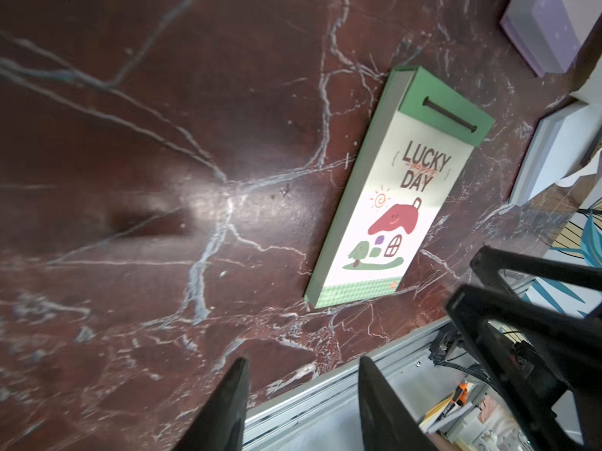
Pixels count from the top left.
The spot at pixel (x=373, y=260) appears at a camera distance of 0.18 m.
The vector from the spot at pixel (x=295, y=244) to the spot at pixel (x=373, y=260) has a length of 0.06 m.
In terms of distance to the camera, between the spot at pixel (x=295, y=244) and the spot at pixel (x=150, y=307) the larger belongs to the spot at pixel (x=295, y=244).
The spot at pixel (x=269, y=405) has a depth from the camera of 0.24 m.
